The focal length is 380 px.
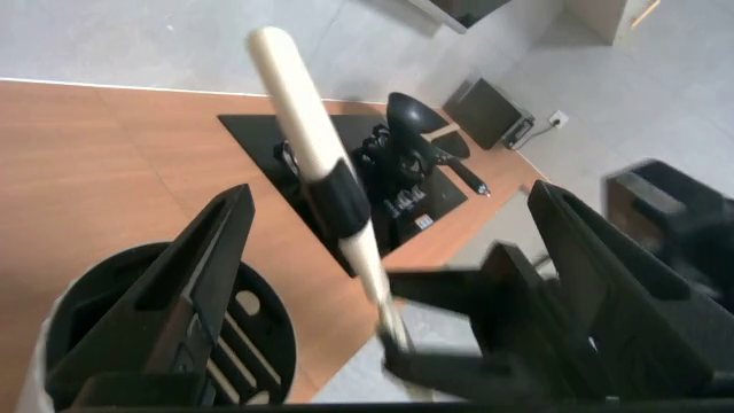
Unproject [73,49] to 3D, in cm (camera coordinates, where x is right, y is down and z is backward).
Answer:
(-43.8, -23.9, -54.3)

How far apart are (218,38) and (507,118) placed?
57.80 inches

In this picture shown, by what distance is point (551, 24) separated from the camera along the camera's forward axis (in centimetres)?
190.0

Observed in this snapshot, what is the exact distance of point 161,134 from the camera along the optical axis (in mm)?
576

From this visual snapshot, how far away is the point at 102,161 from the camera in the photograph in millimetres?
480

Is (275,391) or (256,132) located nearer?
(275,391)

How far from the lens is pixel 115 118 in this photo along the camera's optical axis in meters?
0.540

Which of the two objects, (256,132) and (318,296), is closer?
(318,296)

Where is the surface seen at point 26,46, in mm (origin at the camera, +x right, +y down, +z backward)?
(-467, -225, -499)

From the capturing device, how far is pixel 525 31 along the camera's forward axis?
1.757 m

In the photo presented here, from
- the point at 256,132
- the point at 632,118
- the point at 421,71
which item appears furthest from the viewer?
the point at 632,118

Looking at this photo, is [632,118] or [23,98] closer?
[23,98]

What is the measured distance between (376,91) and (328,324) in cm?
92.7

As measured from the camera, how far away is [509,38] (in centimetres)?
168.6

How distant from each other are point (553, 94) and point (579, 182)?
49.8cm

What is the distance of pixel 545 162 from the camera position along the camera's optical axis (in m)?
2.076

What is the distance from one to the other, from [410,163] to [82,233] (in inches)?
30.11

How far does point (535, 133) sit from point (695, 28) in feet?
2.548

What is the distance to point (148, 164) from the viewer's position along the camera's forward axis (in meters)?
0.523

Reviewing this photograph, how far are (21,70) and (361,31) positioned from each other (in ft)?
2.316

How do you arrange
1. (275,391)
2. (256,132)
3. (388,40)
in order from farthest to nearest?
1. (388,40)
2. (256,132)
3. (275,391)

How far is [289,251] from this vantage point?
0.589 meters

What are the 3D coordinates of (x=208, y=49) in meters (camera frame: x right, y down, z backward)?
(-0.307, -0.308, -0.705)
